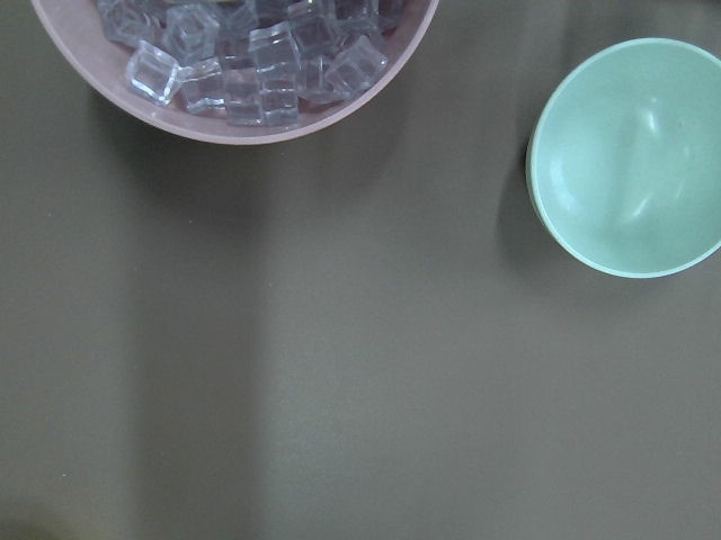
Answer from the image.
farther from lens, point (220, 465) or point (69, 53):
point (220, 465)
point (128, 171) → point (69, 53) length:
4 inches
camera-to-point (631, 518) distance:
15 inches
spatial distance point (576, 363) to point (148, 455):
12 inches
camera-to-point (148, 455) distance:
15 inches
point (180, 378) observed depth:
14 inches
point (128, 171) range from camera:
14 inches
